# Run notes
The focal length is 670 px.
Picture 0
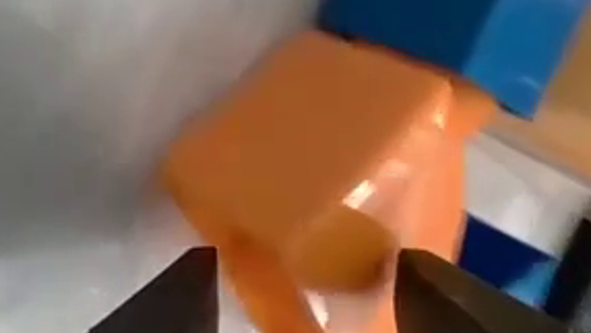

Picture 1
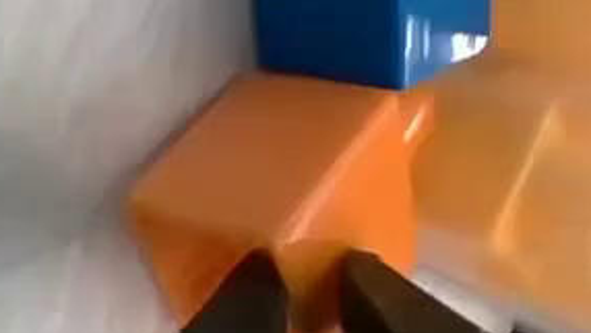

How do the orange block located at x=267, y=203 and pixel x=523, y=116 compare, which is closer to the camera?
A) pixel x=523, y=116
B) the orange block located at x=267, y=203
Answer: B
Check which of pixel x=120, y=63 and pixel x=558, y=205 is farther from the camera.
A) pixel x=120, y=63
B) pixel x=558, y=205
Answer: B
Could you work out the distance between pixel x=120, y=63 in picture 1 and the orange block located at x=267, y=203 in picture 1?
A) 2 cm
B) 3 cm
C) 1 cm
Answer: B
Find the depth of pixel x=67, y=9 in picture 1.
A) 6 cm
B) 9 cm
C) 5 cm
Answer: B
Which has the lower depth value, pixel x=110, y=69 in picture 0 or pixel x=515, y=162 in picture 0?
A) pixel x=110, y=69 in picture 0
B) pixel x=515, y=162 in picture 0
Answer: A
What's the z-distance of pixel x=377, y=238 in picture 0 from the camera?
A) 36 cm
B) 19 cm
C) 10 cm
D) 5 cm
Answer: C
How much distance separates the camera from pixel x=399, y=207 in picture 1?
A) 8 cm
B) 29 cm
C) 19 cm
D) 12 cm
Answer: D
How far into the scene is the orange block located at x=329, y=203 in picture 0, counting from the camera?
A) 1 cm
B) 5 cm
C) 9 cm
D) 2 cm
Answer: C
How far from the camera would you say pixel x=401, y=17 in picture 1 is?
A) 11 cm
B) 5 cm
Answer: A
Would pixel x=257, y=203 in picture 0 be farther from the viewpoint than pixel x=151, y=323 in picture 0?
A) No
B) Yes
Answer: B
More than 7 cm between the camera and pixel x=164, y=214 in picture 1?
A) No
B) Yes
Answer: B
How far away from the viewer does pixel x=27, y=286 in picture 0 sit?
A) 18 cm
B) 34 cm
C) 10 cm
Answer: C
